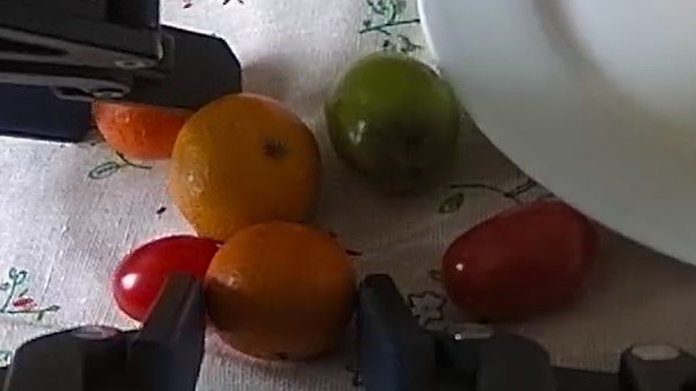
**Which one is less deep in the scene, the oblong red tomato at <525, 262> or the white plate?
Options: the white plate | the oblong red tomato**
the oblong red tomato

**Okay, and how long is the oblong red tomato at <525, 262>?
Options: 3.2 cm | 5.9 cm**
3.2 cm

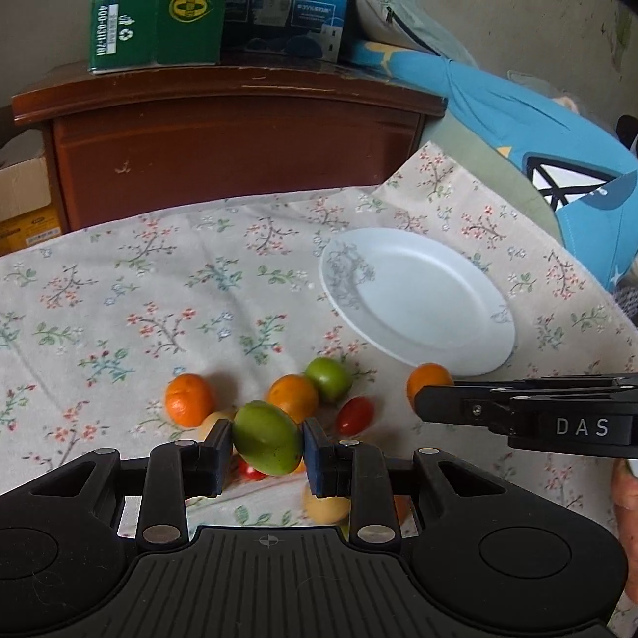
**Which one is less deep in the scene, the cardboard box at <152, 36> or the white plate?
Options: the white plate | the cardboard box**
the cardboard box

